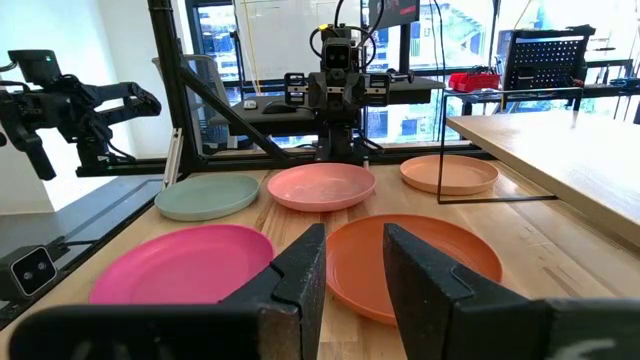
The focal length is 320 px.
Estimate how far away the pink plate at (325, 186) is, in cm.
57.6
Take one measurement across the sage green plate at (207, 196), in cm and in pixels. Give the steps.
True size: about 17.6 cm
Edge pixels: (156, 205), (258, 189)
Apparent size = sqrt((258 - 156)^2 + (205 - 189)^2) = 103 px
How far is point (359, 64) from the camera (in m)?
0.595
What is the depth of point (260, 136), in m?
0.744
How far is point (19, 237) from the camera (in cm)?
221.5
